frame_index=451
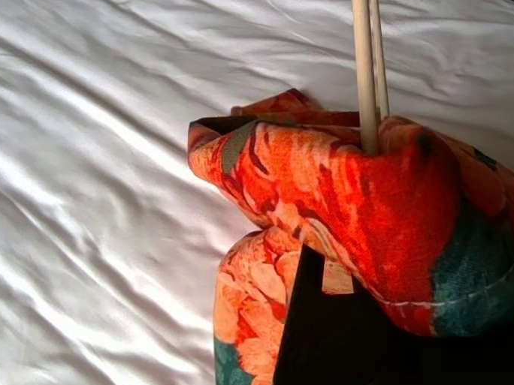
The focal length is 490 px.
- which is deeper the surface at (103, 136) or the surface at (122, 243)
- the surface at (103, 136)
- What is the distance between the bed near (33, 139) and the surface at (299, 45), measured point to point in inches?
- around 11.8 in
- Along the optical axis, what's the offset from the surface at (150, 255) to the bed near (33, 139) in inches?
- around 3.5 in
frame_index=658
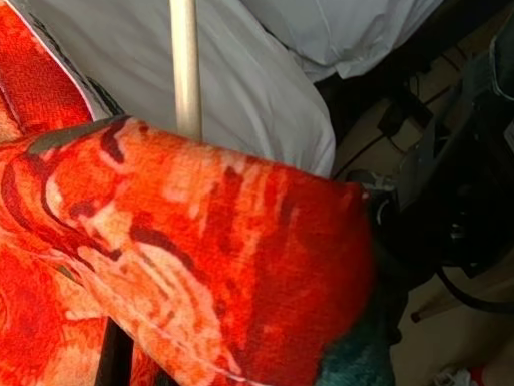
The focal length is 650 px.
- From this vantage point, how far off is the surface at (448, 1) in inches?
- around 53.4 in
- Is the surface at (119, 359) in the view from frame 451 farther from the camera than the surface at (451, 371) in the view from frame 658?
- no
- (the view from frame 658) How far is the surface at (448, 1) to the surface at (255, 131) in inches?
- around 34.1 in
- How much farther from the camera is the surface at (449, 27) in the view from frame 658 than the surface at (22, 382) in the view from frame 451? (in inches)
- 37.8 in
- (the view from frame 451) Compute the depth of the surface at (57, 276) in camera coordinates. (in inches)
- around 17.5 in
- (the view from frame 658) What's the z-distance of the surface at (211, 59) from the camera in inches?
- around 24.6 in
